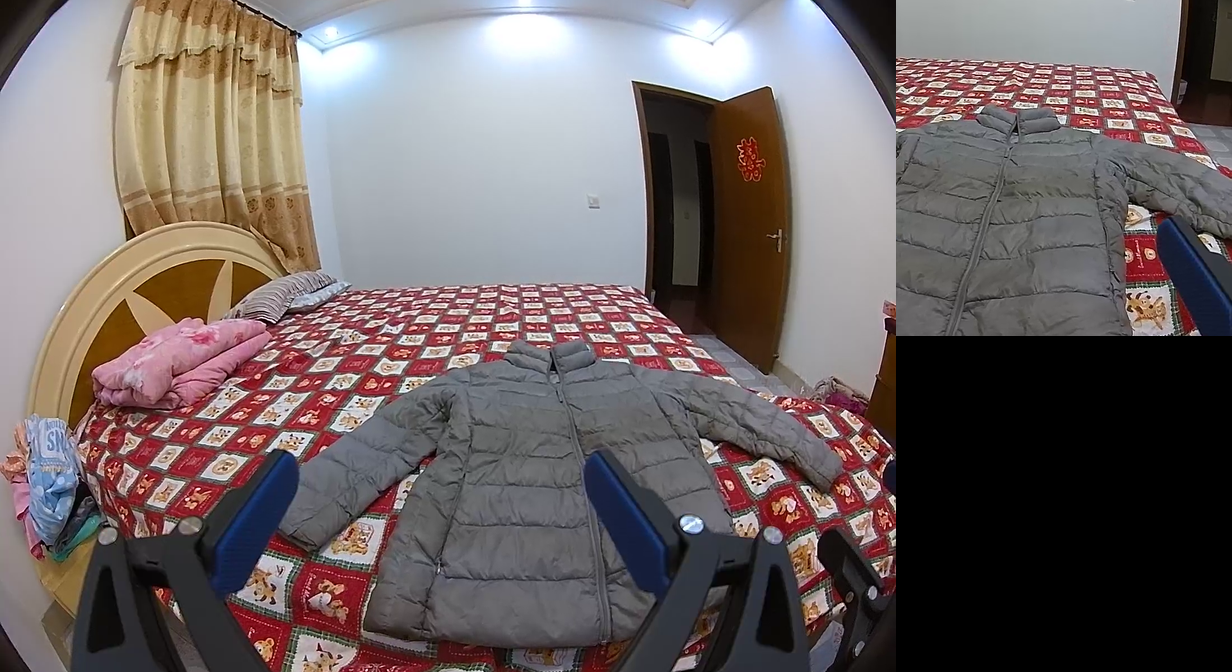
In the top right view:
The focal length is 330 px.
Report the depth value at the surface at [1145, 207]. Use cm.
56.5

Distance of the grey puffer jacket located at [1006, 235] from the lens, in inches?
17.2

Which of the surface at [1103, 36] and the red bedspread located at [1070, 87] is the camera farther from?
surface at [1103, 36]

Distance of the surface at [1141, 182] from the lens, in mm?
591

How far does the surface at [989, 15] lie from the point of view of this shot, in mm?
2347

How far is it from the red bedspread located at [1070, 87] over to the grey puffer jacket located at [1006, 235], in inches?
36.0

